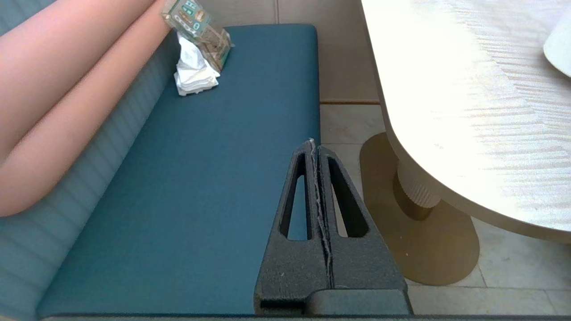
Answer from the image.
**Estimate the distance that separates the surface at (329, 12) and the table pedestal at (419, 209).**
979 mm.

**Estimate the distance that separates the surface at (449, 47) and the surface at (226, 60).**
848 mm.

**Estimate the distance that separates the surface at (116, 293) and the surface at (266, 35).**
1117 mm.

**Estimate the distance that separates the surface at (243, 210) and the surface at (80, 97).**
432 mm.

